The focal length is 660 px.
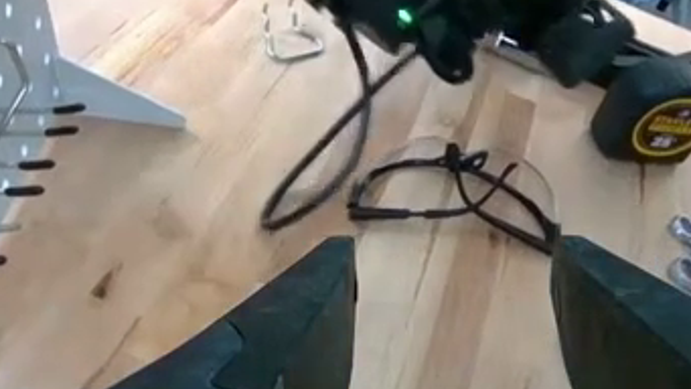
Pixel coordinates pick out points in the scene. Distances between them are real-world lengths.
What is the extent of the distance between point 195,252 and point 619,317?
32.7 cm

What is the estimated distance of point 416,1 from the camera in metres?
0.364

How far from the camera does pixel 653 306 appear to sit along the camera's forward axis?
0.250 feet

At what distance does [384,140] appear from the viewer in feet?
1.562

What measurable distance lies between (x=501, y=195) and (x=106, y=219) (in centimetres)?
26.0

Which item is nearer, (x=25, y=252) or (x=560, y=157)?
(x=25, y=252)

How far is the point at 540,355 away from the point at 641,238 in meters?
0.144

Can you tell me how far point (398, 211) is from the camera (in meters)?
0.430

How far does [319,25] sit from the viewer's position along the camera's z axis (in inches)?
21.67

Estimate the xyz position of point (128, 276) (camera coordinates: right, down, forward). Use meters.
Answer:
(-0.115, 0.043, 0.366)

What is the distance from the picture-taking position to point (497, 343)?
0.386 metres

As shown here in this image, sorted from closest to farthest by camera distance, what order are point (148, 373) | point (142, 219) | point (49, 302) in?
1. point (148, 373)
2. point (49, 302)
3. point (142, 219)

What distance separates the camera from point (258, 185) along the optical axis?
0.426 m

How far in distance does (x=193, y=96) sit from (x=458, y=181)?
0.195 meters

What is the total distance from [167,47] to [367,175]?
0.180 meters

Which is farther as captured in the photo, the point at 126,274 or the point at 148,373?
the point at 126,274

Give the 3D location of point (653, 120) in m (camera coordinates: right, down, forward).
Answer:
(0.238, -0.057, 0.485)

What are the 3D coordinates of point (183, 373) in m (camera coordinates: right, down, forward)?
(-0.015, 0.017, 0.064)

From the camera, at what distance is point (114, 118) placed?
43.5cm

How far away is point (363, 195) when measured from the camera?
0.439m

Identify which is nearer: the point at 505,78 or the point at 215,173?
the point at 215,173

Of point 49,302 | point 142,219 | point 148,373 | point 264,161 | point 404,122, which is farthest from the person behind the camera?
point 404,122

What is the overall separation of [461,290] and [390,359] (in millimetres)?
68
